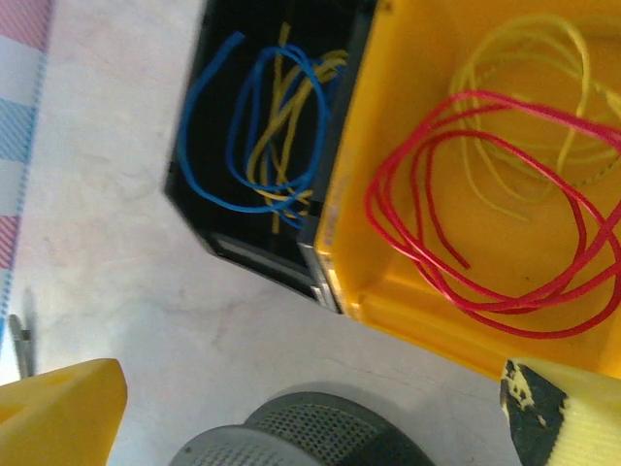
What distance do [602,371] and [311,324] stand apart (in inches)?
6.42

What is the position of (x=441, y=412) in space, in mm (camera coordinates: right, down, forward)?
(76, 99, 212)

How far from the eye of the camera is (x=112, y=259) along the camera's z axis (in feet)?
1.353

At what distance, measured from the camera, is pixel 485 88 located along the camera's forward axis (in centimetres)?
19.6

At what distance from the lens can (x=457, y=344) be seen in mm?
171

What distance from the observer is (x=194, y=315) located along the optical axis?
332mm

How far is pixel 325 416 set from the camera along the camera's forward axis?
0.793 feet

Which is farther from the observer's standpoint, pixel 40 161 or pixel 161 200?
pixel 40 161

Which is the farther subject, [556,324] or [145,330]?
[145,330]

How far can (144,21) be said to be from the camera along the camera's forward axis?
403mm

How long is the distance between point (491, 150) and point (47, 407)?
20.0cm

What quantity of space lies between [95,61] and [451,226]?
465 millimetres

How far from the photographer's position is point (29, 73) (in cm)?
58.1

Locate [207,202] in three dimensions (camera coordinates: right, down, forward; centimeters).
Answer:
(-6.6, -2.1, 25.4)

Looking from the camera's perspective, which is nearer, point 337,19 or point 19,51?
point 337,19

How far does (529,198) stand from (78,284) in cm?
47.4

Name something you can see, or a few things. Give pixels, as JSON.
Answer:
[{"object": "yellow strand", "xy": [514, 58]}, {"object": "red cable", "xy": [485, 223]}]

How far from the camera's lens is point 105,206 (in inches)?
16.77
